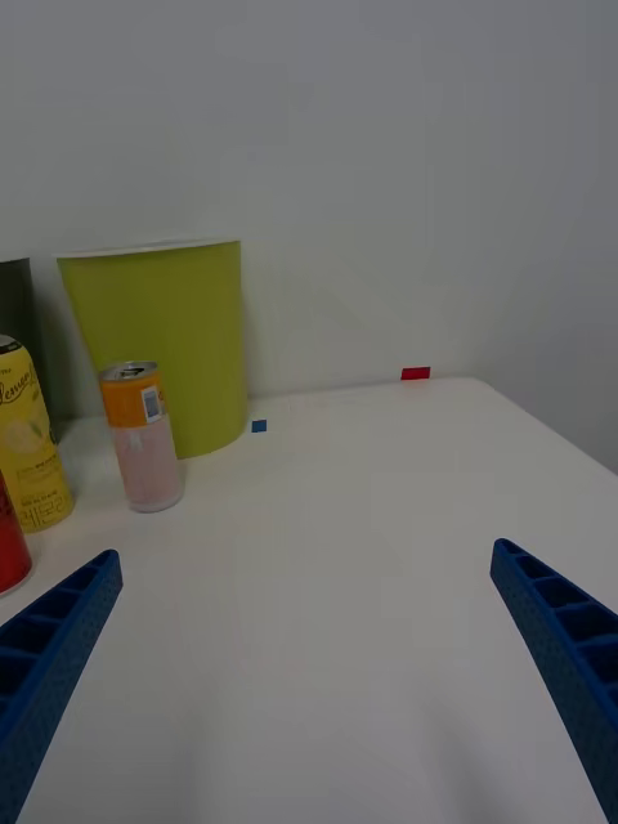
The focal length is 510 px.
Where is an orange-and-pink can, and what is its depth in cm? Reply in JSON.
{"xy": [140, 434], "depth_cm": 44.0}
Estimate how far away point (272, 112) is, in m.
0.60
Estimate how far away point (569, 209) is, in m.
0.68
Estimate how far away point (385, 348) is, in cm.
74.3
